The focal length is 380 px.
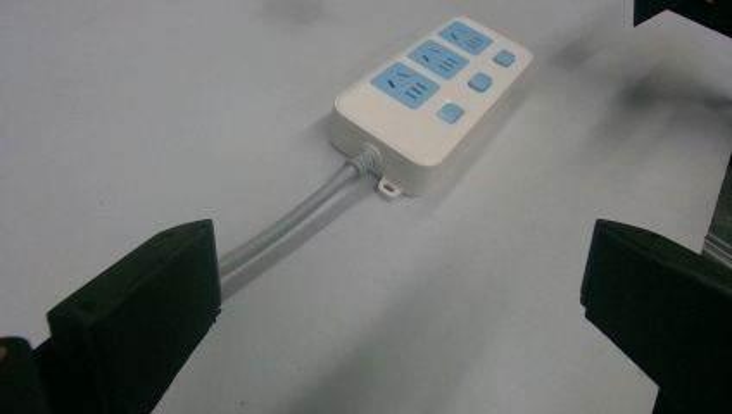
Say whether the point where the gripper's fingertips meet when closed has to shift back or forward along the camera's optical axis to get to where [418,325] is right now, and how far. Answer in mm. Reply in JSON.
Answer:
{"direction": "forward", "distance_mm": 63}

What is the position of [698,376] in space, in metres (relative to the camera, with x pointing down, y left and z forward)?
(0.029, -0.056, 0.063)

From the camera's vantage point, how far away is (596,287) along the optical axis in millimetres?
84

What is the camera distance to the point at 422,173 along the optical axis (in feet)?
0.66

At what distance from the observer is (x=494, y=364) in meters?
0.17

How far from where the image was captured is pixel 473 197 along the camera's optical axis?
0.23 m

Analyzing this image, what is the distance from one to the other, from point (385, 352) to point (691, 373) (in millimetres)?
118

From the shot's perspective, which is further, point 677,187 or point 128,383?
point 677,187

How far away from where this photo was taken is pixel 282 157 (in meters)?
0.22

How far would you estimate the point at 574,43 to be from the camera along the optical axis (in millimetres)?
361

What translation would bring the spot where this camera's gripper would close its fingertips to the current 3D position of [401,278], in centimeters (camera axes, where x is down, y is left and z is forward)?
(2.8, -0.8, 7.5)

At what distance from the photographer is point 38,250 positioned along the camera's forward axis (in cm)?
16.8

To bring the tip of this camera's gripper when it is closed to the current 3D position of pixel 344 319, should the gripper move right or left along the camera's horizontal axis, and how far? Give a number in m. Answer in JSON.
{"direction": "left", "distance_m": 0.020}

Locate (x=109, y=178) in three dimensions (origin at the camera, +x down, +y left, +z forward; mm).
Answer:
(-15, 134, 195)

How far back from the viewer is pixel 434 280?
191 millimetres

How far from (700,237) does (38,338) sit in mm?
358

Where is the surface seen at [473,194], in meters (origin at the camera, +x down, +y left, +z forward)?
(-0.008, -0.066, 0.229)

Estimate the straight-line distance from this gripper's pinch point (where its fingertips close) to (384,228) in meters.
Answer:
0.09

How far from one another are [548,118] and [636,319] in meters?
0.24

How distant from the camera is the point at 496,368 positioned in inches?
6.71

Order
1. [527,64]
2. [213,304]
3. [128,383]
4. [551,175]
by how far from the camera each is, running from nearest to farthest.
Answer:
[128,383], [213,304], [551,175], [527,64]

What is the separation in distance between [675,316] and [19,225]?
24.2 centimetres

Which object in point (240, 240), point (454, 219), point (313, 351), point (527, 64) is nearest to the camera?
point (313, 351)

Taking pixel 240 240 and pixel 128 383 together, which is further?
pixel 240 240

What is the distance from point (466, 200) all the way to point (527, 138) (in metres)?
0.08

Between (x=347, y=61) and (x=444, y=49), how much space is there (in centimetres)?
7.3

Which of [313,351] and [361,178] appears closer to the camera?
[313,351]
